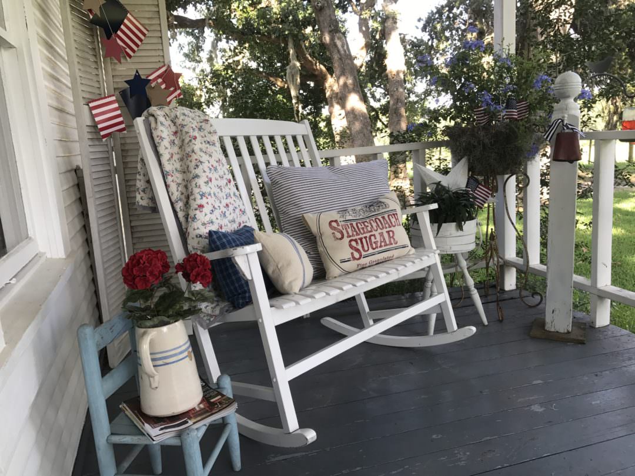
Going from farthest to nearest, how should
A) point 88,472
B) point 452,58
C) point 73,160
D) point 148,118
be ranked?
point 452,58 > point 73,160 > point 148,118 > point 88,472

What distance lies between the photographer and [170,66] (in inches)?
105

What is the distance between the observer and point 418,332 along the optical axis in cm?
250

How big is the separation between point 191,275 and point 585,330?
6.48ft

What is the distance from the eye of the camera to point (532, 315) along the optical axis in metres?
2.62

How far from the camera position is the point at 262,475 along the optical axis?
149cm

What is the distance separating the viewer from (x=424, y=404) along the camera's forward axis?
1825mm

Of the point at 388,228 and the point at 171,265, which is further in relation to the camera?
the point at 171,265

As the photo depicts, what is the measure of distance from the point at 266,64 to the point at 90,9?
19.6 ft

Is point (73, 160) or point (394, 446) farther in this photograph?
point (73, 160)

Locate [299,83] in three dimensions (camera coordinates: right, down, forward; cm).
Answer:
(-27, -233, 738)

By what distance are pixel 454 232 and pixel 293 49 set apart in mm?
5675

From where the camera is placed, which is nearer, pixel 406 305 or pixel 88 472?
pixel 88 472

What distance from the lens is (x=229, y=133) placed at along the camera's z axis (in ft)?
7.36

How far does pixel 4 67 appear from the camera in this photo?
1.57 m

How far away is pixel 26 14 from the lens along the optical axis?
167cm

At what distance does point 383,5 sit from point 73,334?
681 cm

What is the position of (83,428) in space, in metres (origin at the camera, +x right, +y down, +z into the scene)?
(-0.86, 0.70, 1.80)

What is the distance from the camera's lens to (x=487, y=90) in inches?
102

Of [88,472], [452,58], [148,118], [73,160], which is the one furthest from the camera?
[452,58]

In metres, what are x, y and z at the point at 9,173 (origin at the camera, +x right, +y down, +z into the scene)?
(-0.96, -0.20, 1.54)

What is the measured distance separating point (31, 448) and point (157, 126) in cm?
117

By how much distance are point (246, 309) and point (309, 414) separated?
0.48 m
